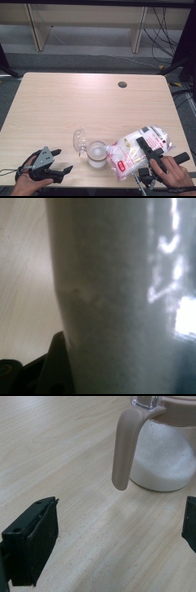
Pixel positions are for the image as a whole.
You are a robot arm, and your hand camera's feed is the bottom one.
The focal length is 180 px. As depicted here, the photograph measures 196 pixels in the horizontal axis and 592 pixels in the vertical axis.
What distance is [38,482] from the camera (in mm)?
202

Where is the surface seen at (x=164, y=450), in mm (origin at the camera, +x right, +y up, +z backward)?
(59, 38, -153)

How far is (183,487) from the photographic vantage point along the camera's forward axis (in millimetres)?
190

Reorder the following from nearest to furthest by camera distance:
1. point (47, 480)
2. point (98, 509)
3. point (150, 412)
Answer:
1. point (150, 412)
2. point (98, 509)
3. point (47, 480)

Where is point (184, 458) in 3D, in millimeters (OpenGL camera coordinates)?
(79, 33, -159)

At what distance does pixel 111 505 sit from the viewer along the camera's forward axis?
17.9 cm

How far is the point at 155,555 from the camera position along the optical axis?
14.5 cm

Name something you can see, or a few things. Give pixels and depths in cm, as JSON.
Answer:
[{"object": "jar", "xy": [170, 453], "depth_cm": 15.4}]

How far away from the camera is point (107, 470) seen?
21.1 cm

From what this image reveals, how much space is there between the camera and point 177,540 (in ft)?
0.499

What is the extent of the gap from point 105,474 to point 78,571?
0.110 m

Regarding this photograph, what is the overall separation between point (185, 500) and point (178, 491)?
0.012 meters

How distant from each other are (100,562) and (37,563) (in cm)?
8.0

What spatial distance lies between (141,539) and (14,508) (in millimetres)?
127

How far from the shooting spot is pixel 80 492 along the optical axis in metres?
0.191

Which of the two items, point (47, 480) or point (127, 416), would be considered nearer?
point (127, 416)

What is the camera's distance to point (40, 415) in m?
0.300

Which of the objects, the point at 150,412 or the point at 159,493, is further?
the point at 159,493
